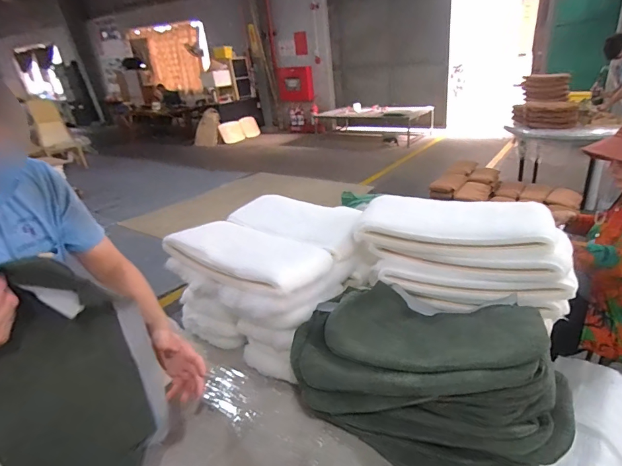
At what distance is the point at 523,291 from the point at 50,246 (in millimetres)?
1041

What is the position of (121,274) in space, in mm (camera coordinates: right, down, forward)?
(-435, 96, 934)

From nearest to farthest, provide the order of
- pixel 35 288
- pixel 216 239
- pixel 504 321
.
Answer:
pixel 35 288 < pixel 504 321 < pixel 216 239

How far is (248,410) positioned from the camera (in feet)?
3.034

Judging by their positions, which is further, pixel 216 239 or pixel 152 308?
pixel 216 239

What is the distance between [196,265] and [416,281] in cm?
57.2

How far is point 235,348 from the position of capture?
3.625 ft

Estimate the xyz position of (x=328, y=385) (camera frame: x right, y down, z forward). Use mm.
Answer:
(37, 293, 727)

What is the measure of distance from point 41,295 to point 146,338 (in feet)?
0.619

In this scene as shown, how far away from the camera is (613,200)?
1.339m

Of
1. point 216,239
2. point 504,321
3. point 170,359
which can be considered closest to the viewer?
point 504,321

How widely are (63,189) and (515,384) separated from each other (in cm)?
100.4

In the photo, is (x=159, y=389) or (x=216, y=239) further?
(x=216, y=239)

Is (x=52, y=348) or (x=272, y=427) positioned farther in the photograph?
(x=272, y=427)

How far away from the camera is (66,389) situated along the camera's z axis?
65.0 centimetres

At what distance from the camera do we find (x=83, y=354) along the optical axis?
0.664m

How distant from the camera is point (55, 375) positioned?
641 millimetres

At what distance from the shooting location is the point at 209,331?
109.8 cm

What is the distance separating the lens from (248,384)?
97.9 cm

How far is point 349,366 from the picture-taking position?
0.735 metres

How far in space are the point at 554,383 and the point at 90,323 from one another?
0.823 meters

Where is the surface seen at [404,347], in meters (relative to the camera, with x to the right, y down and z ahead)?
(0.187, 0.227, 0.731)

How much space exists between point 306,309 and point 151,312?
0.335 meters
